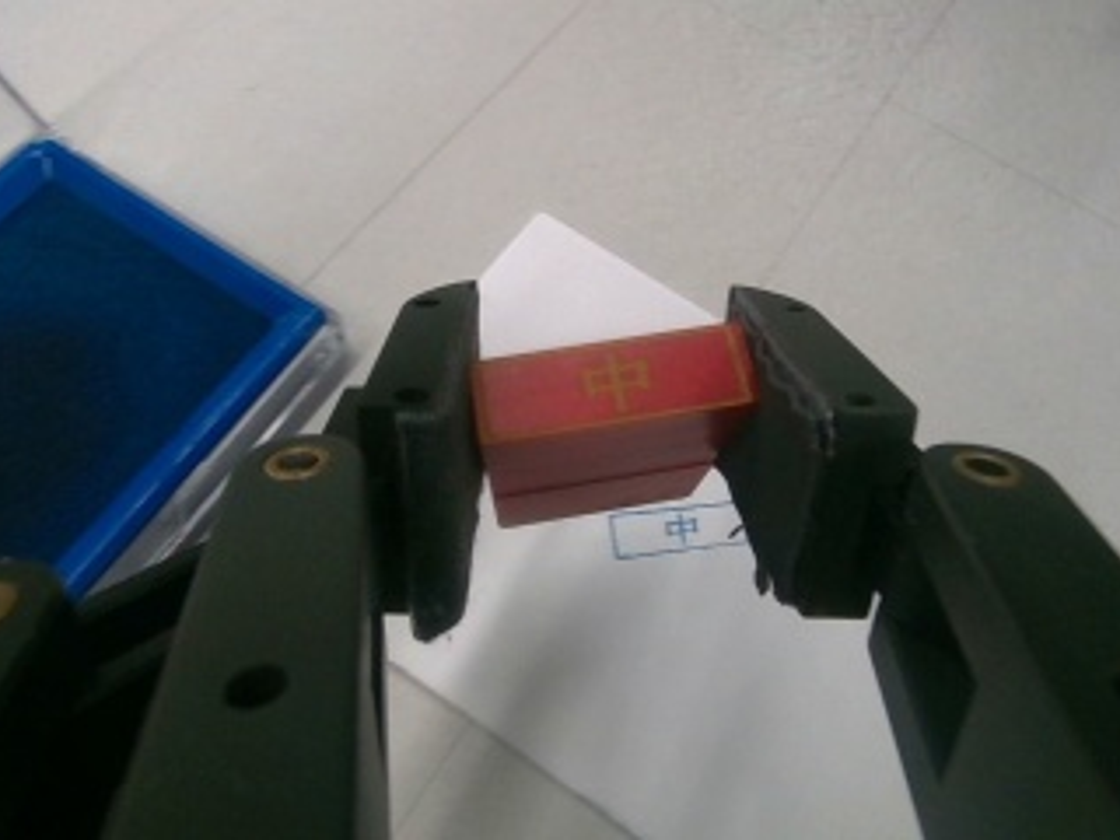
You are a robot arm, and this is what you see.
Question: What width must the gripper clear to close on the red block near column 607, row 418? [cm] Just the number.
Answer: 3.4

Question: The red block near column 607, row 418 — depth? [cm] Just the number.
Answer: 9.4

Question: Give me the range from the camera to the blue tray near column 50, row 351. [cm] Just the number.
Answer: 15.7

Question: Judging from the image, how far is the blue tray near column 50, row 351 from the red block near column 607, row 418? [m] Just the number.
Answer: 0.129

